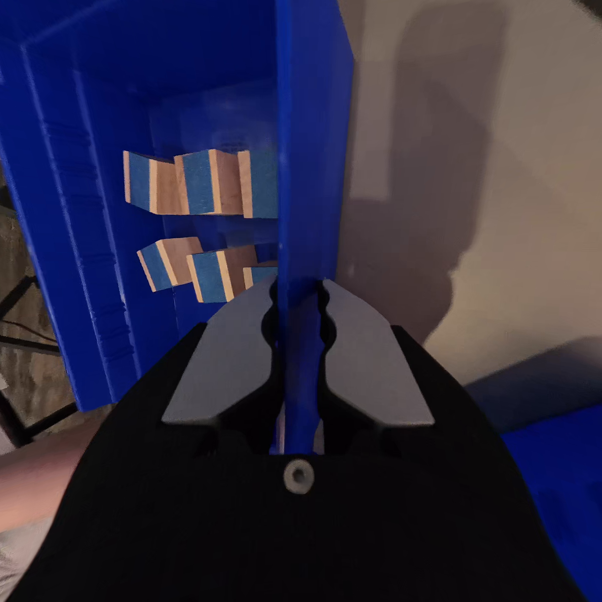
The spot at pixel 6,276 farther than the spot at pixel 571,409 by? Answer in meters.
Answer: 2.055 m
Of the two, the spot at pixel 576,267 and the spot at pixel 243,282, which is closest to the camera?
Answer: the spot at pixel 576,267
Measure how far the spot at pixel 116,119 and the spot at pixel 243,282 are from each other. Answer in meters.
Answer: 0.163 m
Report the depth value at the spot at pixel 1,348. Answer in meters.
Answer: 2.956 m
For this image, determine the depth of the spot at pixel 116,119. Answer in meters.
Answer: 0.198 m
Give me the depth of the spot at pixel 5,569. Answer in meters.
Answer: 0.332 m
